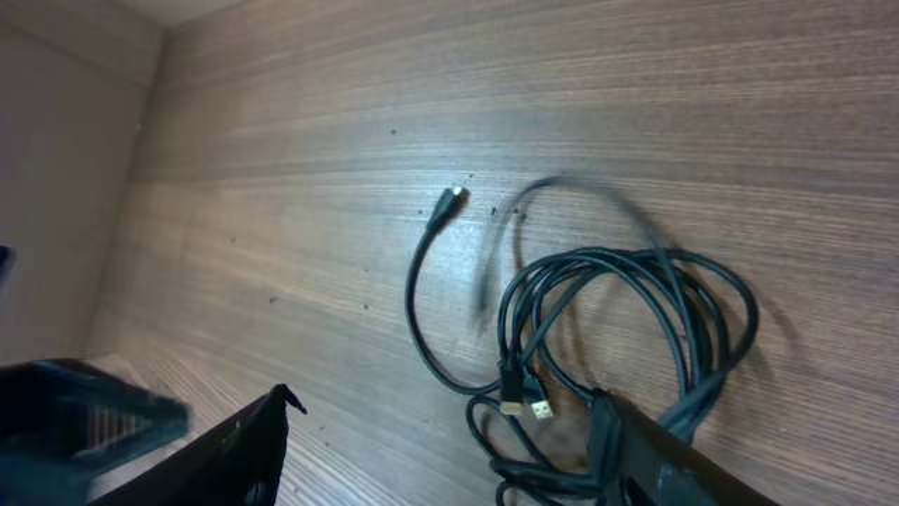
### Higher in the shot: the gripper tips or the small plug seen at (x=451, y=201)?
the small plug seen at (x=451, y=201)

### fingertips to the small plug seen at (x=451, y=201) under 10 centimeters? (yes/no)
no

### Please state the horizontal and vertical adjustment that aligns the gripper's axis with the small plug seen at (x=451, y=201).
right by 0.4 centimeters and down by 5.1 centimeters

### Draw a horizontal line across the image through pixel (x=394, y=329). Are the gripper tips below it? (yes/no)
yes

